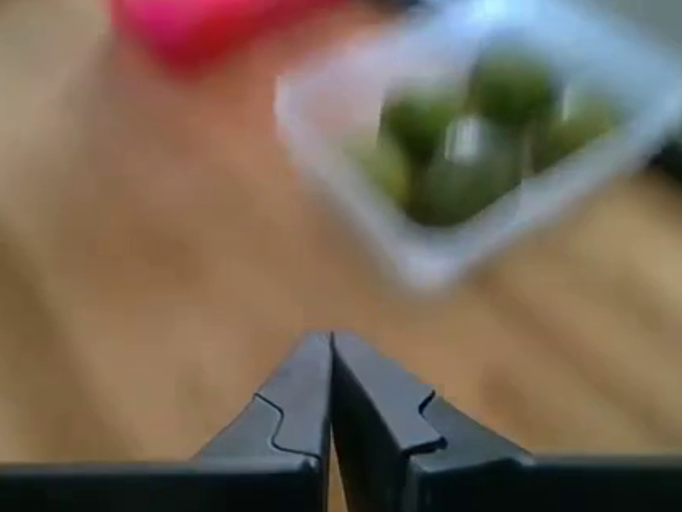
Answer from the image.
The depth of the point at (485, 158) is 0.263 m.
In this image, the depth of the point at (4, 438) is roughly 0.218 m.
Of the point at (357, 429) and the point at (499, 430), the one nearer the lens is the point at (357, 429).
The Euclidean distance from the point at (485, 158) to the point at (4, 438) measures 0.260 m.
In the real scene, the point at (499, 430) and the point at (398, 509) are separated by 0.190 m, point to point.
